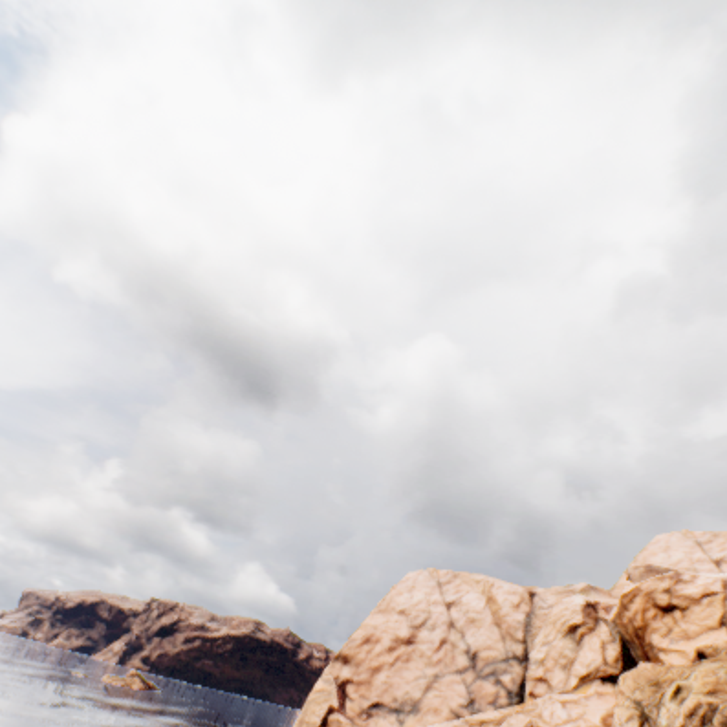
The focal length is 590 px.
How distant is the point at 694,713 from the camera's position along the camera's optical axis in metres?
39.0

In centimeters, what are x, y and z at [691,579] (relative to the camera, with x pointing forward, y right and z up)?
(6071, 3474, -2358)

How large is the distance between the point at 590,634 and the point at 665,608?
28.9 feet

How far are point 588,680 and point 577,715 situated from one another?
644cm

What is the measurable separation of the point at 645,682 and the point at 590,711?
1039 centimetres

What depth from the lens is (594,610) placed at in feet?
222

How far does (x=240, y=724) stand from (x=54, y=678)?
23.5m

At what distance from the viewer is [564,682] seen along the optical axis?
61.1m

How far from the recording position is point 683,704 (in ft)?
130

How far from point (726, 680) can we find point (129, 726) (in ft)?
156

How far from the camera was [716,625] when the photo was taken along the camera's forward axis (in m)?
56.0

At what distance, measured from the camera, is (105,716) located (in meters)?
47.7

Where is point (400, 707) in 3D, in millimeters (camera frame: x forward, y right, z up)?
(74760, 4920, -47359)

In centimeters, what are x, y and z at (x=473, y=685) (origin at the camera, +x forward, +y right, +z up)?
(7501, 1479, -4423)

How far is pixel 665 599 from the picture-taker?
60.0 meters

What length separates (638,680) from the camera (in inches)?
1855

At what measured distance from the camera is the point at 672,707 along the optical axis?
1600 inches
